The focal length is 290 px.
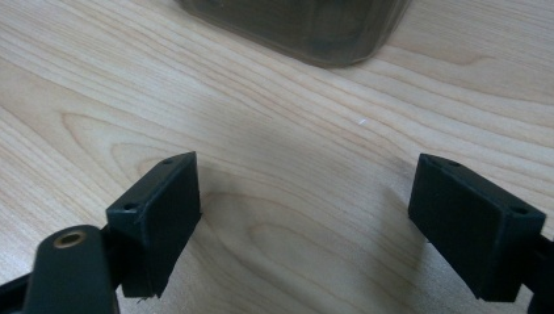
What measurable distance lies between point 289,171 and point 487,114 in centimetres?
9.0

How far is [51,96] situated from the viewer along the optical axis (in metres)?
0.129

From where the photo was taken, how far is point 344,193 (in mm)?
106

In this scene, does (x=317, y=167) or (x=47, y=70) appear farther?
(x=47, y=70)

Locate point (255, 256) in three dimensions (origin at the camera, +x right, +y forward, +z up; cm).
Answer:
(-0.7, 9.5, -3.3)

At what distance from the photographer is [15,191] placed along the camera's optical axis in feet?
0.351

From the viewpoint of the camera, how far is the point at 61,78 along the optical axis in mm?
134

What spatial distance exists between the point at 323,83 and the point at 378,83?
1.00 inches

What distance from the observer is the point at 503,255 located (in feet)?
0.200

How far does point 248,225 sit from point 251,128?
0.041m

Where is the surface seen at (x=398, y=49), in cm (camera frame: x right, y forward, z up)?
(6.0, 14.1, 5.3)

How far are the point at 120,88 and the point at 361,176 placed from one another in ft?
0.372

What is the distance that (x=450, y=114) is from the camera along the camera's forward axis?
122 mm

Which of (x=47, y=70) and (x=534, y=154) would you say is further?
(x=47, y=70)

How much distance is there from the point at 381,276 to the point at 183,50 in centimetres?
13.2

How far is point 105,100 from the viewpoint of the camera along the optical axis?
0.127m

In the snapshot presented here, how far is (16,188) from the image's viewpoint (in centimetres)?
10.8

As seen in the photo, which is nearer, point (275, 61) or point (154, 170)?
point (154, 170)

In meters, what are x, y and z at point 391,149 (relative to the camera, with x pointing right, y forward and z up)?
(0.046, 0.114, 0.003)

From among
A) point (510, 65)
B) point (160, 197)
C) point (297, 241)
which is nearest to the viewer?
point (160, 197)

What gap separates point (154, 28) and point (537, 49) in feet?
0.637

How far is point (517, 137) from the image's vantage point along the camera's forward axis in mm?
116

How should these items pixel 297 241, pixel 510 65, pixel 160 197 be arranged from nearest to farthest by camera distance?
pixel 160 197
pixel 297 241
pixel 510 65
